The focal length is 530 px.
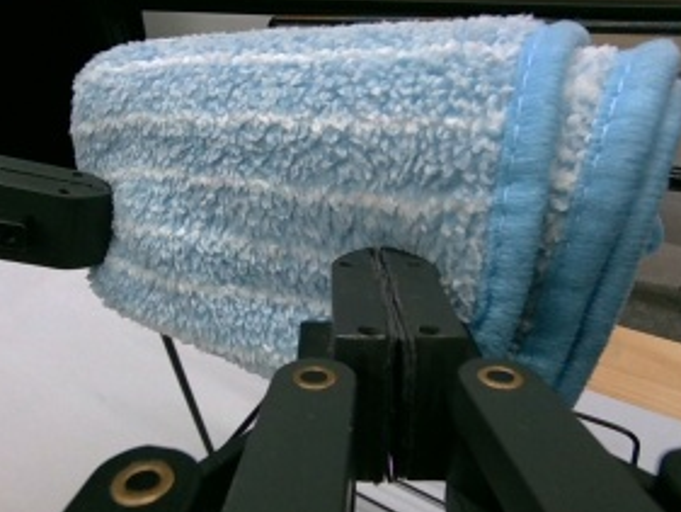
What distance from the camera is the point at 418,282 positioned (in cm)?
9.1

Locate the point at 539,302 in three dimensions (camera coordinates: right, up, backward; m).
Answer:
(0.043, -0.010, -0.116)

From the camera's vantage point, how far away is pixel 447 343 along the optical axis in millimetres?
75

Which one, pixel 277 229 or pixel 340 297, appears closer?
pixel 340 297

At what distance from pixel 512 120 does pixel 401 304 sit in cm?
4.8

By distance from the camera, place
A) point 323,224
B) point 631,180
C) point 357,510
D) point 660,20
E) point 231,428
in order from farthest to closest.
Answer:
point 660,20 > point 231,428 > point 357,510 > point 323,224 > point 631,180

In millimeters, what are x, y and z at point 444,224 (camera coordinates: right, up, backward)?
(22, 7, -113)

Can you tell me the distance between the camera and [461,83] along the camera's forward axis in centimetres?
10.9

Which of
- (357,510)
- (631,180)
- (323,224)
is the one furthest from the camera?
(357,510)

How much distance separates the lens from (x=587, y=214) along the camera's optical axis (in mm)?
106

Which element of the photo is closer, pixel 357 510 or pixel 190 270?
pixel 190 270

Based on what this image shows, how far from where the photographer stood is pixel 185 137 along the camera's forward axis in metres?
0.135

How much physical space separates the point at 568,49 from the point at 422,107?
31mm

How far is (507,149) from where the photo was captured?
0.348ft

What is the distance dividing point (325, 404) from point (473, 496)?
0.026 meters

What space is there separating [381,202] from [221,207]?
0.044 m

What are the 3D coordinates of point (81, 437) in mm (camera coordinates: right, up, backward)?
(-188, -132, -377)

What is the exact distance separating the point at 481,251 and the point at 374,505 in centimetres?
25.9

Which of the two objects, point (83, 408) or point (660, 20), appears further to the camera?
point (660, 20)

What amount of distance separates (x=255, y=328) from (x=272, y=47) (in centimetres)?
7.2

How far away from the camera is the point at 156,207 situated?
142 millimetres

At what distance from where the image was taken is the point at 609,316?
11.5 centimetres

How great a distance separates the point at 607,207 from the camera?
0.104 meters
